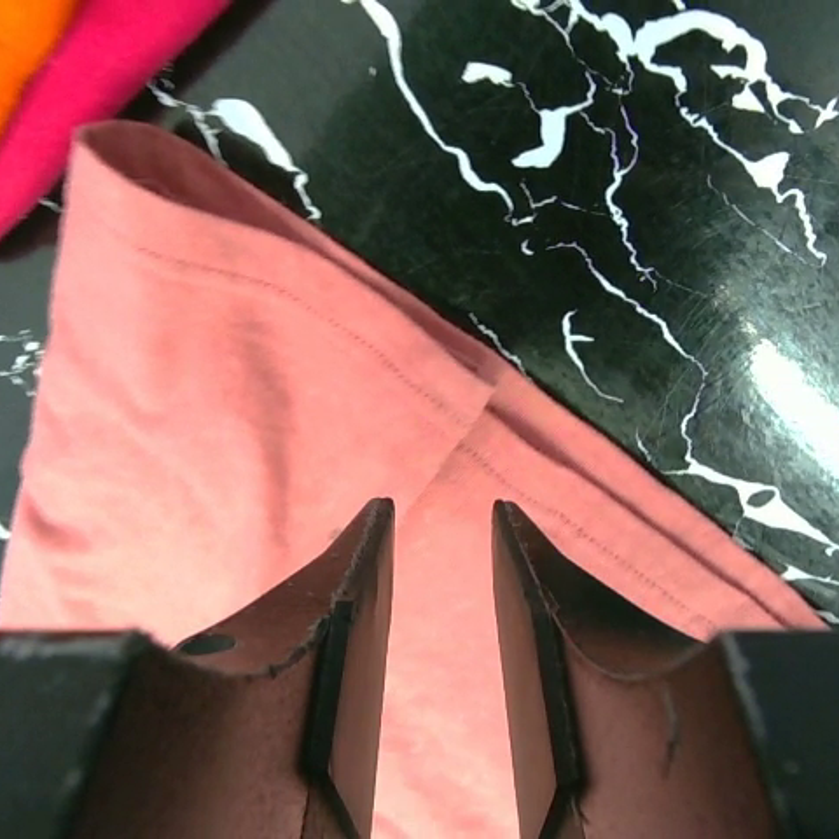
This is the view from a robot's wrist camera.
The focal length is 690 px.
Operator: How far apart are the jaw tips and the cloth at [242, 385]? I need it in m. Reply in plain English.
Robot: Distance from the fingertips to the cloth at [242, 385]: 0.080 meters.
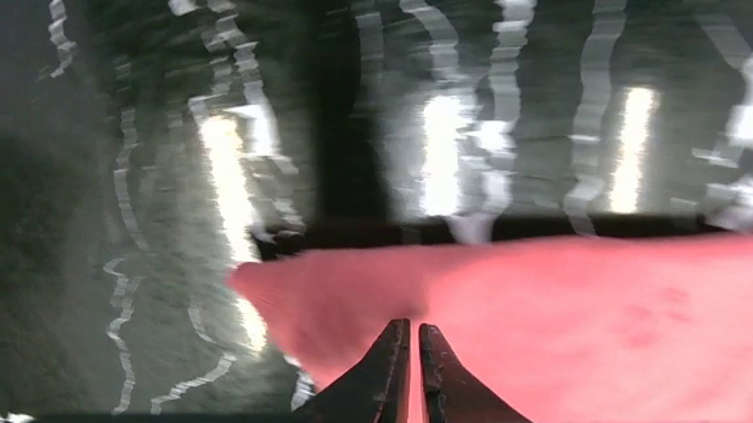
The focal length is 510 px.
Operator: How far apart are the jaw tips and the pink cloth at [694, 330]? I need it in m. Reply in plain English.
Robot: Distance from the fingertips to the pink cloth at [694, 330]: 0.104 meters.
